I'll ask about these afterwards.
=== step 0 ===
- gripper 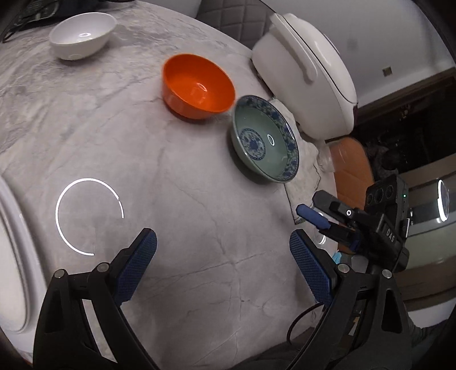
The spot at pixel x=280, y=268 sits 284 mm from the camera.
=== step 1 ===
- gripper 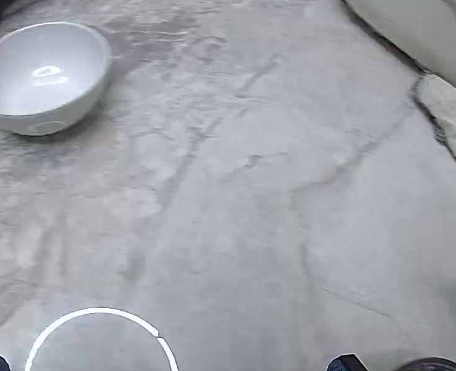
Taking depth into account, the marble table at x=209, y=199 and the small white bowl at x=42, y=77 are 175 mm apart.
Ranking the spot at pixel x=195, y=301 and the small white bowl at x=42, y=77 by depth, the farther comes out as the small white bowl at x=42, y=77.
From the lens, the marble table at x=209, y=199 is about 282 mm away.
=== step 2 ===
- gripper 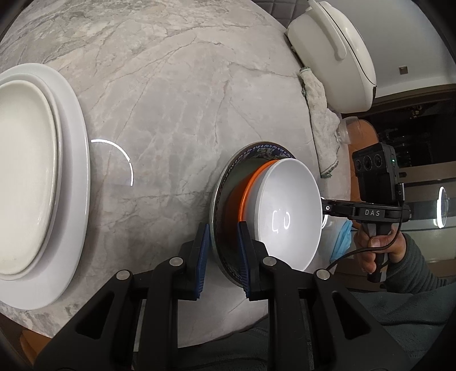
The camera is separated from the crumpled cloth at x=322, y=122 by 336 mm.
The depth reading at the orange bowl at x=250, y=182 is 134 mm.
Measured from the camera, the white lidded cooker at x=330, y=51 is 265 mm away.
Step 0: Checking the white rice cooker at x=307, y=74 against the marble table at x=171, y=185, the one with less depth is the marble table.
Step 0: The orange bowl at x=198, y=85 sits 254 mm from the camera.
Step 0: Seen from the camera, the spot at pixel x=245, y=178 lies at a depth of 284 mm.
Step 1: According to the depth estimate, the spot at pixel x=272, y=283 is 258 mm from the camera.
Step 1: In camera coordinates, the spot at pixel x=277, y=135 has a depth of 327 mm.
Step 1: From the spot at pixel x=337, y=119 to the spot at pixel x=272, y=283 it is 178 mm.
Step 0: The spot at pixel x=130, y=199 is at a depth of 178 mm.
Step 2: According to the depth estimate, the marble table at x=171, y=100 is 165 mm from the camera.
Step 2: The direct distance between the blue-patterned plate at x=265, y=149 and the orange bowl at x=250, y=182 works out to 43 mm.
